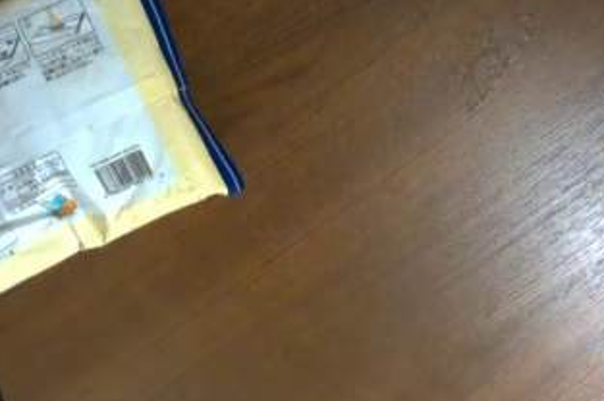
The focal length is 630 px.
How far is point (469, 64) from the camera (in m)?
0.339
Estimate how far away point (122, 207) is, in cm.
31.0
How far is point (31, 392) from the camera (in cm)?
35.8
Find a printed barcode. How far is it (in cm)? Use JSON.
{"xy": [122, 172], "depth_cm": 30.5}
